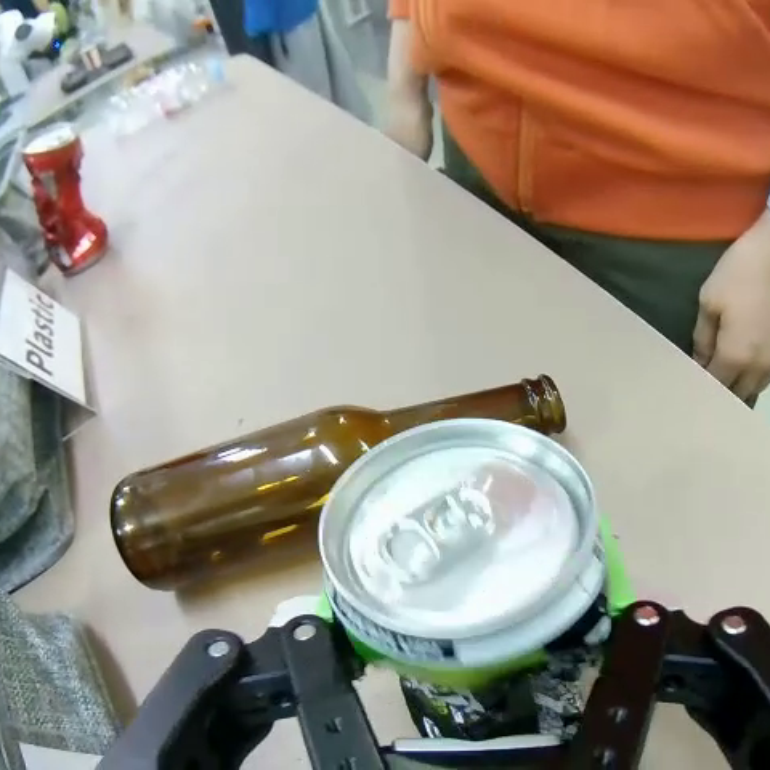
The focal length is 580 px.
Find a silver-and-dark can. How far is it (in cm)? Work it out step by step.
Location: (459, 536)
Opposite edges: (329, 599), (603, 559)
Apparent size = sqrt((603 - 329)^2 + (599 - 559)^2) = 277 px
True size: about 5.4 cm
Distance from the camera = focal length * true size / apparent size = 580 * 5.4 / 277 = 11.3 cm
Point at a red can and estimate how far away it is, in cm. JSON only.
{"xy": [74, 231], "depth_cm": 40.7}
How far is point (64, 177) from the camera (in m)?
0.374
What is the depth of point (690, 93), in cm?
28.7
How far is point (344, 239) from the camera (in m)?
0.387
